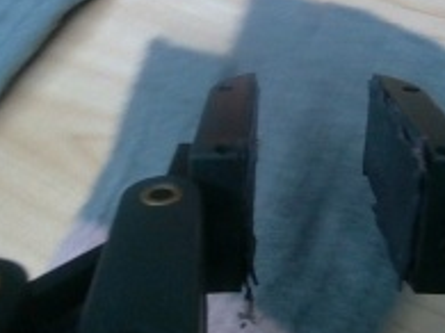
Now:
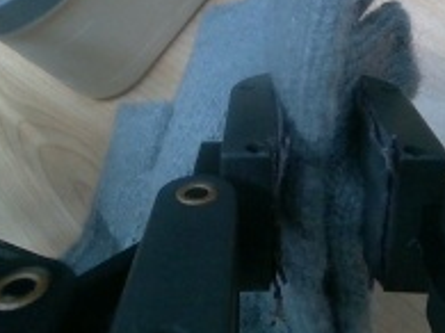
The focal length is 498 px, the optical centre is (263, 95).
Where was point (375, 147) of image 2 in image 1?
on the gripper
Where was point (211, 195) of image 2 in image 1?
on the gripper
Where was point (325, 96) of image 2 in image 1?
moved
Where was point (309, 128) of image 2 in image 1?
moved
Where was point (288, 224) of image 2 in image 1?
moved
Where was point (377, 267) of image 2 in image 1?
on the gripper
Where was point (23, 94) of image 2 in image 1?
out of view
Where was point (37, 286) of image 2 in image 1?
on the gripper
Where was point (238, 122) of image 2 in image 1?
on the gripper
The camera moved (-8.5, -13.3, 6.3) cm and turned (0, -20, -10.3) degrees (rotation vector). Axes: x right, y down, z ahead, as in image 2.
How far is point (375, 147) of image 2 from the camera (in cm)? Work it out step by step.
Match in image 1: it moves with the camera, so can't triangulate
Depth ~ 8.4 cm
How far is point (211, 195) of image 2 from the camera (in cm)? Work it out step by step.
Match in image 1: it moves with the camera, so can't triangulate
Depth ~ 7.0 cm
